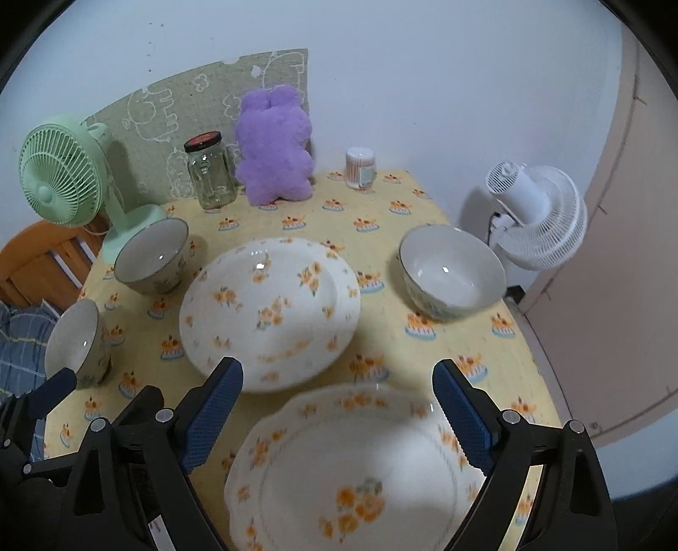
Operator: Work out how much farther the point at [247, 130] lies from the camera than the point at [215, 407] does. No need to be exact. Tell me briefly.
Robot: Around 28 cm, I think.
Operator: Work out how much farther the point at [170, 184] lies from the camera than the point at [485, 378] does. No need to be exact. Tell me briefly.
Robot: Around 22 cm, I think.
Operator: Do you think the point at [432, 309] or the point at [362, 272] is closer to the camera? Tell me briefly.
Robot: The point at [432, 309], by the look of it.
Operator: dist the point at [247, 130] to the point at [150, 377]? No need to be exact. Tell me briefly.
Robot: approx 40 cm
